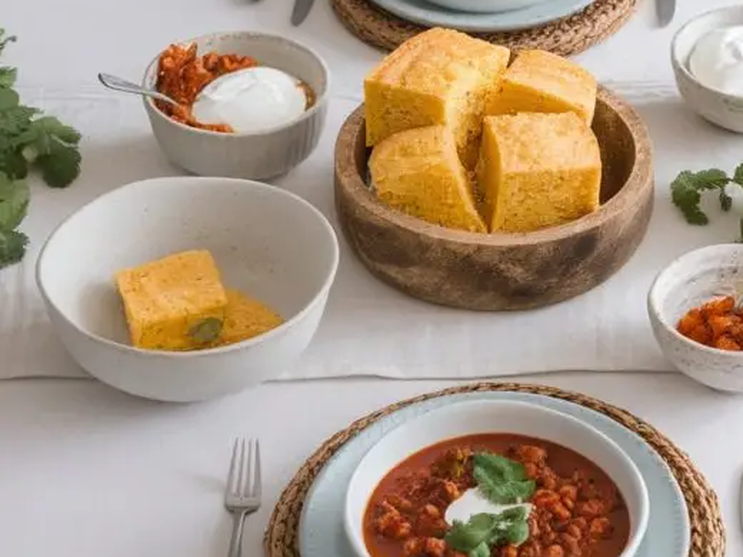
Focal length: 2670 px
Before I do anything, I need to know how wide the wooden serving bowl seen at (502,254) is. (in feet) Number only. 0.8
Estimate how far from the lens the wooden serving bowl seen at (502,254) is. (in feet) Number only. 6.7
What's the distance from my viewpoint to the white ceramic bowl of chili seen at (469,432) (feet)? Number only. 6.3
